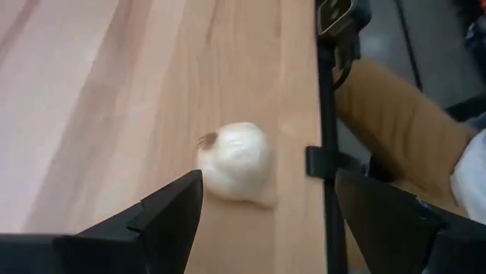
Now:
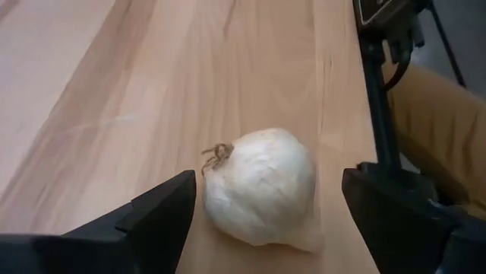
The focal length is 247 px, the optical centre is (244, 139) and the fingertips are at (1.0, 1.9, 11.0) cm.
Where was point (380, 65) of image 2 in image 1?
[331, 67]
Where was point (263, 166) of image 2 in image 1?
[237, 148]
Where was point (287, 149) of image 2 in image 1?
[253, 137]
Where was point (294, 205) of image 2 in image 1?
[257, 173]
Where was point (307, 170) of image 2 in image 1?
[266, 151]
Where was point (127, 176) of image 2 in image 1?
[138, 155]
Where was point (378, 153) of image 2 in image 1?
[322, 139]
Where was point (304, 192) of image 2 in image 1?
[263, 165]
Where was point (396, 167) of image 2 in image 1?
[336, 151]
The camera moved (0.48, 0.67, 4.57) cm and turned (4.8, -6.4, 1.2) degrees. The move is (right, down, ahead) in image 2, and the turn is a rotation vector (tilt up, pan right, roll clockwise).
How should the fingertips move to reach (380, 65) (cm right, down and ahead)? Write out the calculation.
Same point in image 1: (331, 67)
Lens distortion: small
With the camera's turn undone = (331, 67) rotated by (-4.8, 6.4, -1.2) degrees = (360, 84)
Disparity in x = 360 - 380 = -20 px
Pixels from centre = 360 - 244 = 116 px
Depth = (focal length * move right - pixels from centre * move ahead) / disparity = (247 * 0.48 - 116 * 4.57) / (-20) = (118.56 - 530.12) / (-20) = -411.56 / (-20) = 20.6 cm
Right of the camera = (x - centre x) * depth / focal length = (380 - 244) * 20.6 / 247 = 11.3 cm
Down from the camera = (y - centre y) * depth / focal length = (65 - 139) * 20.6 / 247 = -6.2 cm
From the fingertips = (right, down, depth) - fingertips = (11.3, -6.2, 20.6) - (1.0, 1.9, 11.0) = (10.3, -8.1, 9.6) cm
Is that point where the fingertips would close? no
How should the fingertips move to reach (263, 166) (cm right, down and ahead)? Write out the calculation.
Same point in image 1: (237, 148)
Lens distortion: small
With the camera's turn undone = (237, 148) rotated by (-4.8, 6.4, -1.2) degrees = (265, 169)
Disparity in y = 169 - 166 = 3 px, too small to triangulate
Estimated depth ≈ 8.7 cm
Right of the camera = (x - centre x) * depth / focal length = (263 - 244) * 8.7 / 247 = 0.7 cm
Down from the camera = (y - centre y) * depth / focal length = (166 - 139) * 8.7 / 247 = 1.0 cm
From the fingertips = (right, down, depth) - fingertips = (0.7, 1.0, 8.7) - (1.0, 1.9, 11.0) = (-0.3, -0.9, -2.3) cm
Is that point where the fingertips would close? maybe
